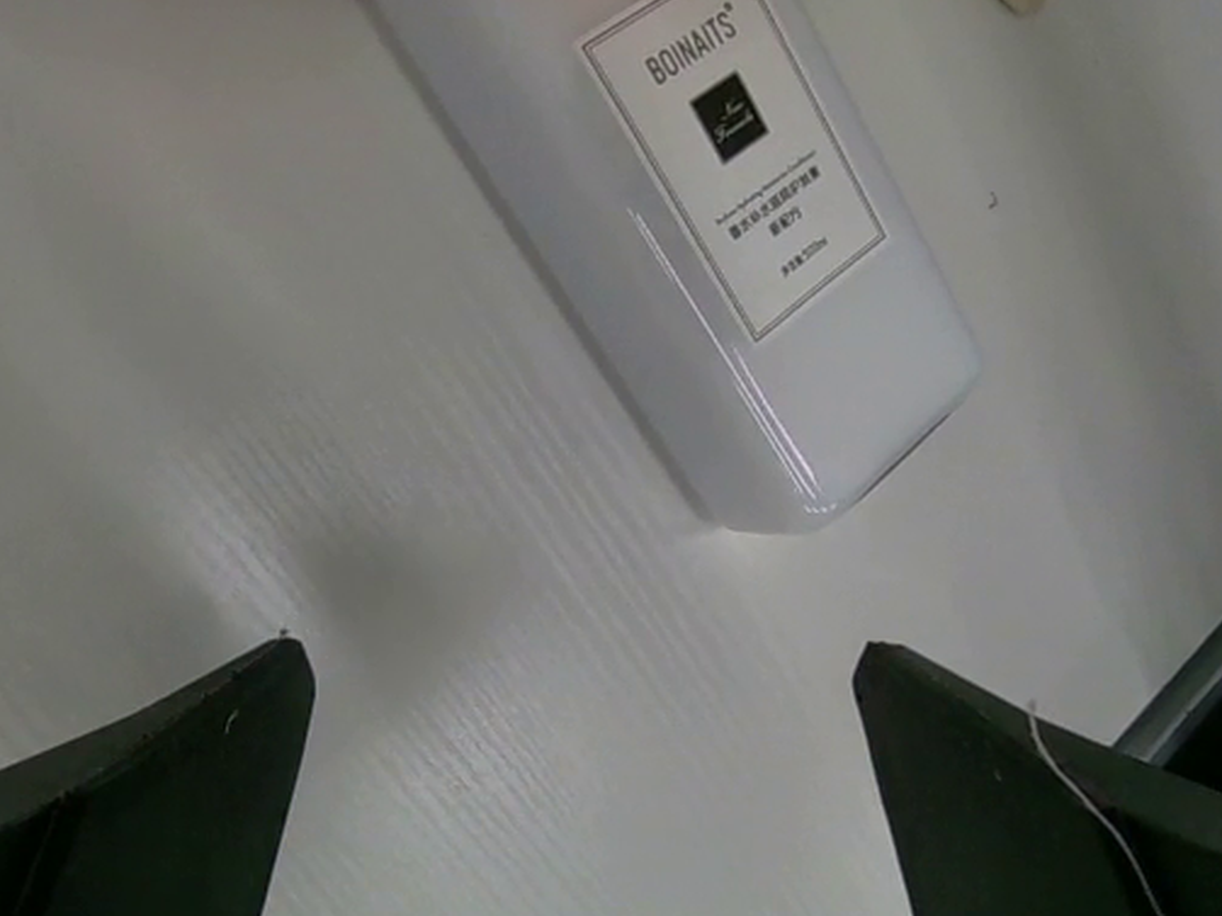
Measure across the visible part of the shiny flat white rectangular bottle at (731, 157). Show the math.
True size ≈ 8.4 cm
Edge pixels: (543, 278), (844, 85)
Apparent size = √((844 − 543)² + (278 − 85)²) = 358 px
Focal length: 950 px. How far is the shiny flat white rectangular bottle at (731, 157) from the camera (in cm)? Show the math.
Distance = focal length × true size ÷ apparent size = 950 × 8.4 ÷ 358 = 22.3 cm
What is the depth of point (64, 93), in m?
0.191
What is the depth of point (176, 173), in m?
0.201
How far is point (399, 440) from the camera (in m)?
0.223
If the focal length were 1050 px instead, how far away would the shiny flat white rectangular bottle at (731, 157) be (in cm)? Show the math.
Distance = focal length × true size ÷ apparent size = 1050 × 8.4 ÷ 358 = 24.6 cm
